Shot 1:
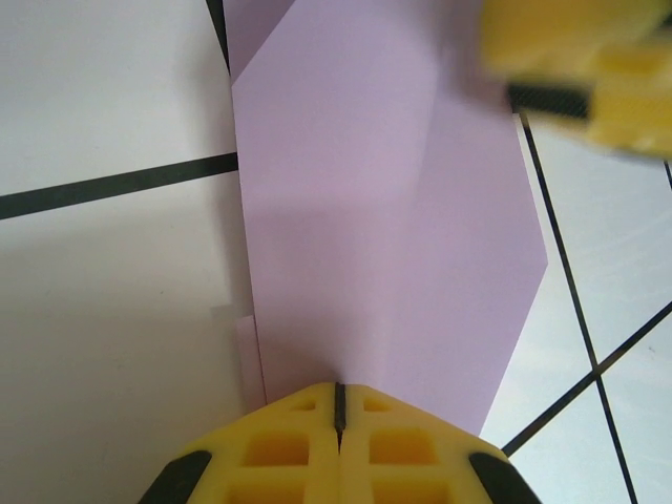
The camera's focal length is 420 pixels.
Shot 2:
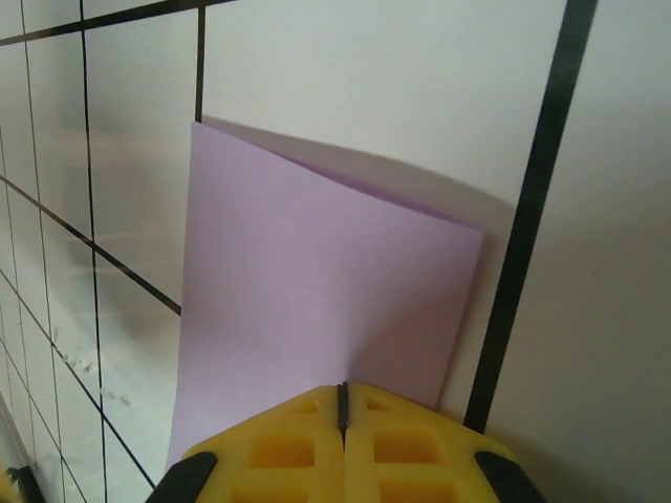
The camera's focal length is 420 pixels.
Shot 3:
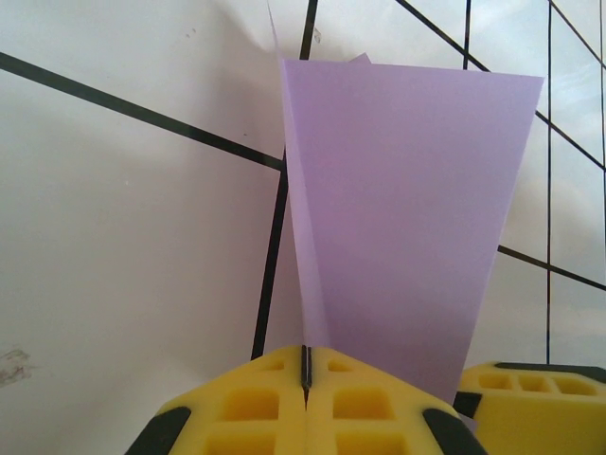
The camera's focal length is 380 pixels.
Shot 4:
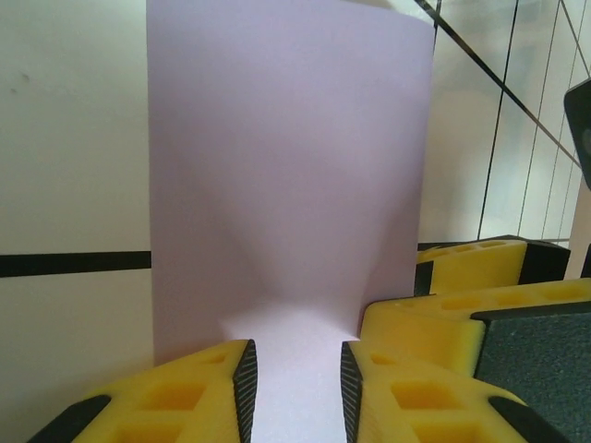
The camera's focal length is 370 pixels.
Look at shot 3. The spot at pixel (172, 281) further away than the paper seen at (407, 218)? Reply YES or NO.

NO

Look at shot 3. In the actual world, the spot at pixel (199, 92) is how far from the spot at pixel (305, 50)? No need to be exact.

48 mm or so.

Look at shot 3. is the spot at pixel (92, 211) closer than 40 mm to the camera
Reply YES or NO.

NO

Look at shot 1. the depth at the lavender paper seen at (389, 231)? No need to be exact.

It's about 110 mm away.

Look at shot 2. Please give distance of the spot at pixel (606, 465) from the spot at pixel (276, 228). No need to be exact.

Around 81 mm.

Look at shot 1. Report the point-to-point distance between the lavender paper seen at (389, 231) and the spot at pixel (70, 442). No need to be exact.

They're about 82 mm apart.

